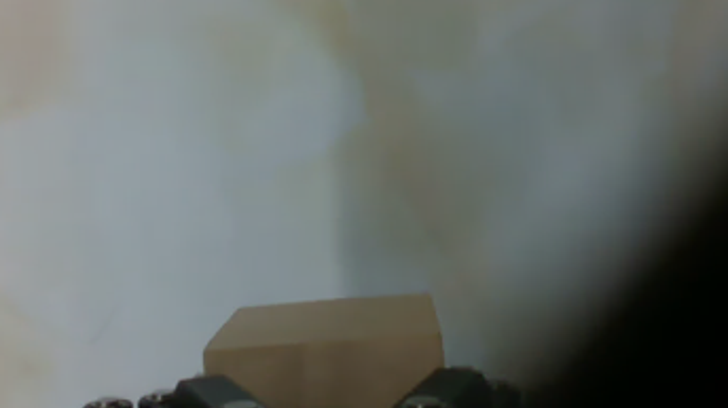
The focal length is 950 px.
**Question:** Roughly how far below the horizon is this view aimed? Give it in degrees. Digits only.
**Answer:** 78

